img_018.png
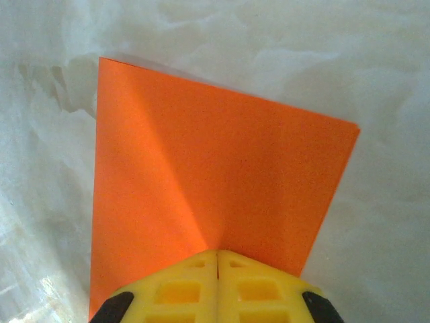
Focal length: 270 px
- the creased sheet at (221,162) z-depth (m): 0.085
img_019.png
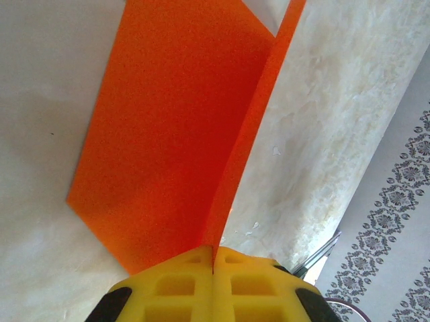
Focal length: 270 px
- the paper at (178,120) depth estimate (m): 0.114
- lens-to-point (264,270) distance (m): 0.072
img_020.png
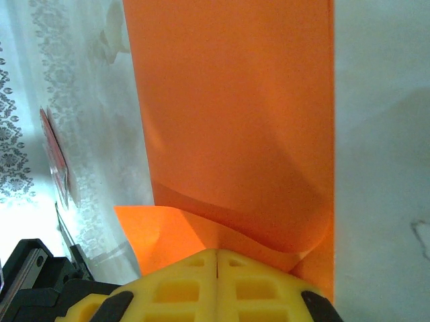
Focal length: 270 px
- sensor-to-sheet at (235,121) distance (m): 0.078
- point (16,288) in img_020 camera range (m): 0.136
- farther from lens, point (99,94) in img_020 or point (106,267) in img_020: point (106,267) in img_020
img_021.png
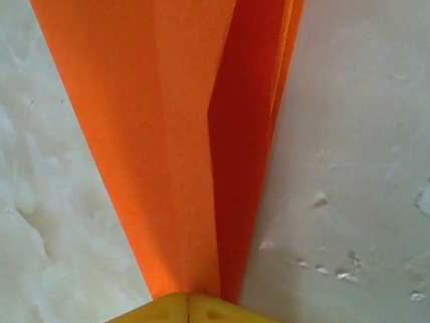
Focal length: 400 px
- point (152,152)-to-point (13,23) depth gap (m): 0.034
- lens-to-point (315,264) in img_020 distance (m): 0.066
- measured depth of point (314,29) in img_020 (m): 0.055
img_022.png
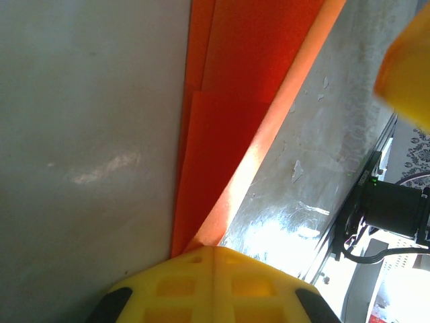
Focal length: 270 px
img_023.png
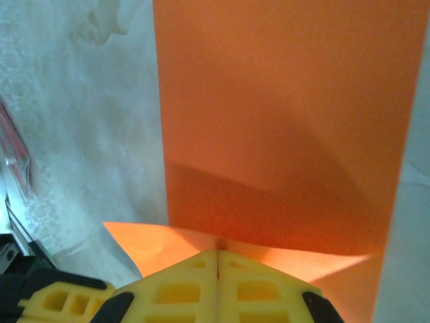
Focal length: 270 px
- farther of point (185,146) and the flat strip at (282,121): point (185,146)
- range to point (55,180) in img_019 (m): 0.088
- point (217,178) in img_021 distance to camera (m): 0.088
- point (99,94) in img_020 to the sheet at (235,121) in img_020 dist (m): 0.139
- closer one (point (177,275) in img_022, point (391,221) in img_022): point (177,275) in img_022
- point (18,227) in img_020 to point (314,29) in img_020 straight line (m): 0.763
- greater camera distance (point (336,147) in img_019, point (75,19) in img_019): point (336,147) in img_019
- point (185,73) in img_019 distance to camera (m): 0.107
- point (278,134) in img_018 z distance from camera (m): 0.073
